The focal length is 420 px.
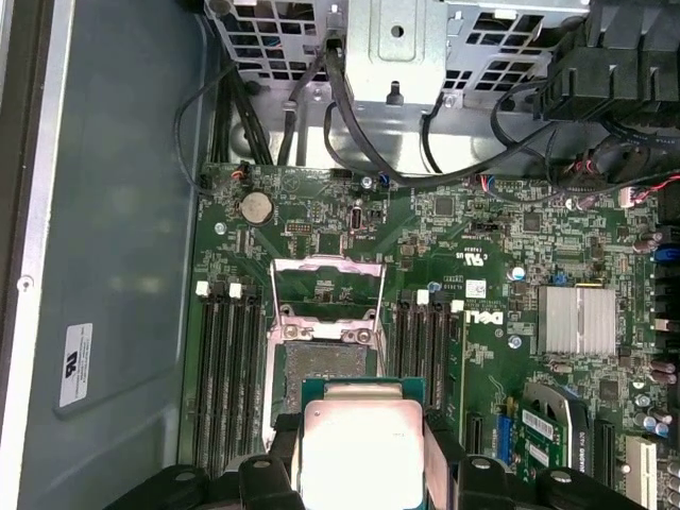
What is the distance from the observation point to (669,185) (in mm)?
269

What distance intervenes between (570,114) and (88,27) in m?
0.228

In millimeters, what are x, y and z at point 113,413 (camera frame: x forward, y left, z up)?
(191, 103, -71)

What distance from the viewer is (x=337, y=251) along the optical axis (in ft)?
0.905

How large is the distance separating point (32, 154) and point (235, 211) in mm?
152

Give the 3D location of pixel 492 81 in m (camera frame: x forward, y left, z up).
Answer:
(0.278, -0.102, 0.118)

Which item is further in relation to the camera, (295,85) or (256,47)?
(295,85)

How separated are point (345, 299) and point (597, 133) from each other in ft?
0.634

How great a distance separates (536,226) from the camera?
10.86 inches

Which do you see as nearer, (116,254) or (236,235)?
(116,254)

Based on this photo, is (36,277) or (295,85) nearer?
(36,277)

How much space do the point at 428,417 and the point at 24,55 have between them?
17.7 cm

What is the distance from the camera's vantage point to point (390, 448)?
0.146 m

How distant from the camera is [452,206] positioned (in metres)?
0.278

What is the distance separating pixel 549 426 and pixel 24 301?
0.228m

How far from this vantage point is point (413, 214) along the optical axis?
27.8cm

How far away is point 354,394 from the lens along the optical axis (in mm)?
153

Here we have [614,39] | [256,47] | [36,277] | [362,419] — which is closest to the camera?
[36,277]

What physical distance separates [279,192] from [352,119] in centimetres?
8.3

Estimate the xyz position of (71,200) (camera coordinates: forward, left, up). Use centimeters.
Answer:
(14.7, 9.4, 2.1)

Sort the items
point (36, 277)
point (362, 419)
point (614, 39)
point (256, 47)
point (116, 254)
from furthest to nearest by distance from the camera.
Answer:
point (256, 47) > point (614, 39) > point (116, 254) > point (362, 419) > point (36, 277)

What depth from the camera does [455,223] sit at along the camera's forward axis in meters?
0.277

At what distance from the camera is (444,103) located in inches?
11.71
